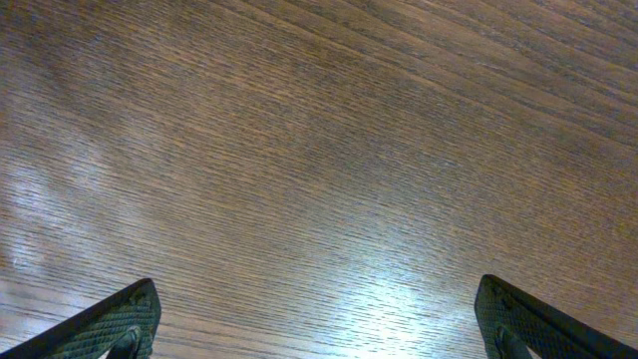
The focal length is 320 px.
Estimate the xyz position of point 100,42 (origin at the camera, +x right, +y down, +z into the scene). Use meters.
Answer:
(-0.080, -0.050, 0.117)

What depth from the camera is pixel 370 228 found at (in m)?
0.147

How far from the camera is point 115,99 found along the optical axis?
0.406 feet

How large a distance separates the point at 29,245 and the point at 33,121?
0.059 metres

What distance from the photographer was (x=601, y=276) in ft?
0.527

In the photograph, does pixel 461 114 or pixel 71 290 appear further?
pixel 71 290

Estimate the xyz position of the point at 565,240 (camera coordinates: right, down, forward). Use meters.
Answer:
(0.117, 0.029, 0.152)

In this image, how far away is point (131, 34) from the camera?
0.116 metres

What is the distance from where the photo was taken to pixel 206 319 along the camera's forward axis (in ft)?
0.528

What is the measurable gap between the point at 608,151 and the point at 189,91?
0.176 m

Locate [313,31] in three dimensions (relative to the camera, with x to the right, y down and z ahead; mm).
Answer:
(-2, -54, 118)

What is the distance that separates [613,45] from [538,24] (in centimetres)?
3.2

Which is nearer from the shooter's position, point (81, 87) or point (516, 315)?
point (516, 315)

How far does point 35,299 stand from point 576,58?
260 mm

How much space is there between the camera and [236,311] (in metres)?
0.160

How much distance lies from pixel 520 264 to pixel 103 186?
0.194 metres

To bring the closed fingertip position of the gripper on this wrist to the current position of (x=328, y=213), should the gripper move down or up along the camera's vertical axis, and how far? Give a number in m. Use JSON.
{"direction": "up", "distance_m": 0.019}

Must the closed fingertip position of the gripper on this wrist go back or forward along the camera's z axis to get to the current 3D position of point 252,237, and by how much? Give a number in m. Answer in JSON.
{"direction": "forward", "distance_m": 0.051}

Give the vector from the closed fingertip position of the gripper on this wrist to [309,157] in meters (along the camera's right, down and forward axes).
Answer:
(-0.003, -0.043, 0.039)

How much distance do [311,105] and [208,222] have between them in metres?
0.068

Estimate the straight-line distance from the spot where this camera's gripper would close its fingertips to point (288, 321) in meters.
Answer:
0.079

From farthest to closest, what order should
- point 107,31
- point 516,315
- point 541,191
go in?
1. point 541,191
2. point 107,31
3. point 516,315

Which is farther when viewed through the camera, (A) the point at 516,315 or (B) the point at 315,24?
(B) the point at 315,24

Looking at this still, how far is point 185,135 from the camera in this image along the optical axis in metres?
0.129

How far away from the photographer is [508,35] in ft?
0.395

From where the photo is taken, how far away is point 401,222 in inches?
5.75

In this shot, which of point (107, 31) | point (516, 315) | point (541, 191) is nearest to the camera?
point (516, 315)
